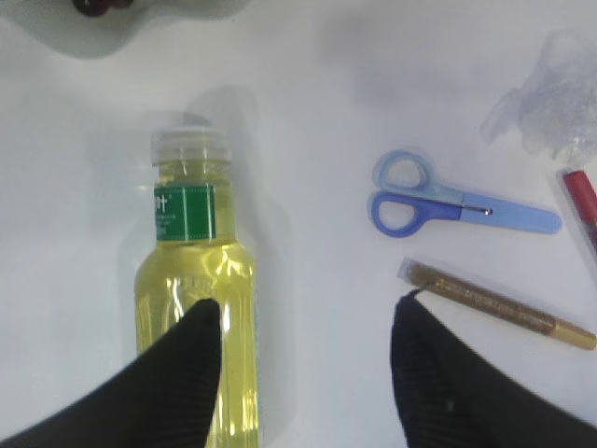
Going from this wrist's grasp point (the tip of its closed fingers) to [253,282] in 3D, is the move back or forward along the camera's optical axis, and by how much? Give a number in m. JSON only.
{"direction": "forward", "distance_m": 0.119}

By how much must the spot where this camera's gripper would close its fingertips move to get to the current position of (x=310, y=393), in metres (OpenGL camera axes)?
(0.005, -0.084, -0.168)

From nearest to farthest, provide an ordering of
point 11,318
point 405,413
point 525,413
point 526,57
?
point 525,413, point 405,413, point 11,318, point 526,57

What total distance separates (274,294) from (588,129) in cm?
22.4

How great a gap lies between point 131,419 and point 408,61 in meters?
0.266

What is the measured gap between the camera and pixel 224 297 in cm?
22.4

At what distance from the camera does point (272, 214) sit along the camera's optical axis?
0.281 m

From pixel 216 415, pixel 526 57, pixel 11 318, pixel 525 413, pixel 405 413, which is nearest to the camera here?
pixel 525 413

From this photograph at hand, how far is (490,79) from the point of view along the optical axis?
29.1 centimetres

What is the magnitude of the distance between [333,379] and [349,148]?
5.70 inches

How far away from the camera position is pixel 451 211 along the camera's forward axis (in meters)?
0.285

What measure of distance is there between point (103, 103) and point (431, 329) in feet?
0.783

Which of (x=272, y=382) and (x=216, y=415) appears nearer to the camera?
(x=216, y=415)

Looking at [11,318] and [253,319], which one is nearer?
[253,319]

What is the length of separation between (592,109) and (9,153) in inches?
13.91

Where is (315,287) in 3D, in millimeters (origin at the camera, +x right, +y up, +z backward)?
(10, -49, -286)

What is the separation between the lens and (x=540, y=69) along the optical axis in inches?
11.57

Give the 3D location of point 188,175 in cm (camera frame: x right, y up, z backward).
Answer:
(-5.4, 1.7, -22.6)

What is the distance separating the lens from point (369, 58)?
0.283m

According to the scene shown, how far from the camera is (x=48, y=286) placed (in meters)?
0.270

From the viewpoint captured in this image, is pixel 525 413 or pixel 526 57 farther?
pixel 526 57

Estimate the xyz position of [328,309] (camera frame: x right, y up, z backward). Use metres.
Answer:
(0.019, -0.063, -0.287)

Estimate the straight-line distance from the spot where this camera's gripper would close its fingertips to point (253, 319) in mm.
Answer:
121

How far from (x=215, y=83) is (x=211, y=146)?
62 mm

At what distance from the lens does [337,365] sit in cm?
29.0

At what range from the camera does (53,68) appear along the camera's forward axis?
10.46 inches

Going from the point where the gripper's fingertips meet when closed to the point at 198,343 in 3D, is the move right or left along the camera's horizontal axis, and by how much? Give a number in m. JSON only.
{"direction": "left", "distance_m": 0.023}
